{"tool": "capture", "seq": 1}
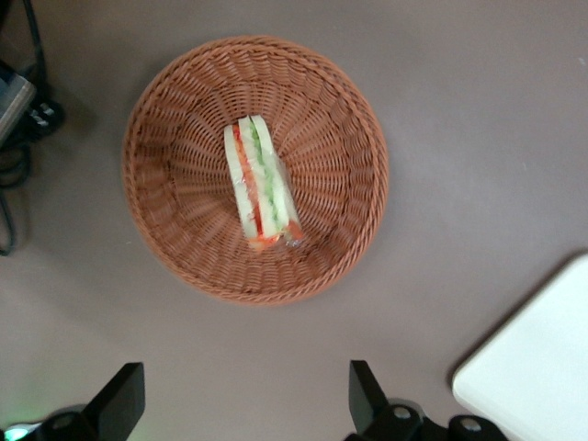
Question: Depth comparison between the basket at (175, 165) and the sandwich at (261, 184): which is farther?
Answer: basket

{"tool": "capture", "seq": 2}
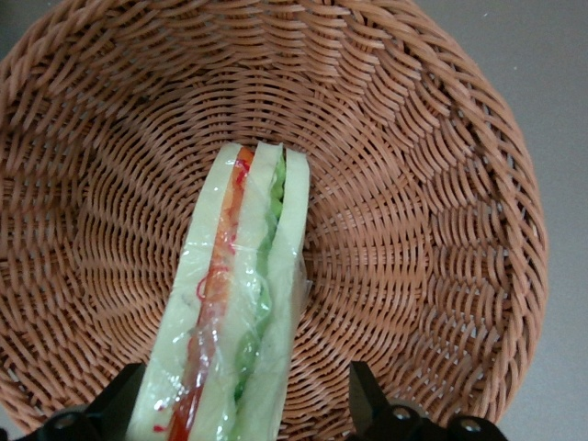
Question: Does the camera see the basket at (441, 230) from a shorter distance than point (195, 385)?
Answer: no

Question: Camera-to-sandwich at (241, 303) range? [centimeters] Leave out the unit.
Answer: 13.2

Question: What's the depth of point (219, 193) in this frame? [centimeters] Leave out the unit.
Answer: 16.0

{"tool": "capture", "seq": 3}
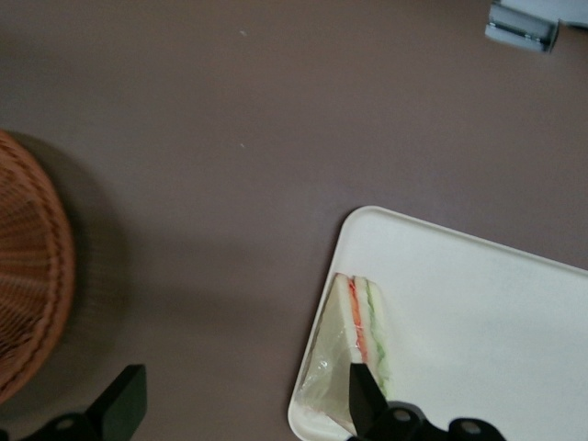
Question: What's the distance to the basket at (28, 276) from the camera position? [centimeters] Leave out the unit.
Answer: 34.9

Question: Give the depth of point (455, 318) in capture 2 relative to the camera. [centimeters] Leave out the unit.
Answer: 18.7

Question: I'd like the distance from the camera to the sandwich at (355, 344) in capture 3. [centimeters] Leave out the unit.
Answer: 36.8

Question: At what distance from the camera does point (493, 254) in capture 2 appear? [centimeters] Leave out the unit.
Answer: 16.6

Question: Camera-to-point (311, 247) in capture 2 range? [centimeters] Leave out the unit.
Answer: 20.5

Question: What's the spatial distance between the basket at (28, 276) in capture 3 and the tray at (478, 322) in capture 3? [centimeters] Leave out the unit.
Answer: 47.8

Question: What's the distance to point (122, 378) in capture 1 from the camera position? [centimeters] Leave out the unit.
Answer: 12.7

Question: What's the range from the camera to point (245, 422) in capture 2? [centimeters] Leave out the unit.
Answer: 11.8

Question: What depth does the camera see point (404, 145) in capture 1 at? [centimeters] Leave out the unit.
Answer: 42.2

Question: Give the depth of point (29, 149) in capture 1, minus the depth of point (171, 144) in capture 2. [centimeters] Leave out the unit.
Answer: 24.6

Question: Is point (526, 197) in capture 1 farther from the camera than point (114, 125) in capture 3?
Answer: yes

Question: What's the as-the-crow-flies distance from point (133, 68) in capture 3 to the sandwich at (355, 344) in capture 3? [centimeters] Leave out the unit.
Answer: 37.1

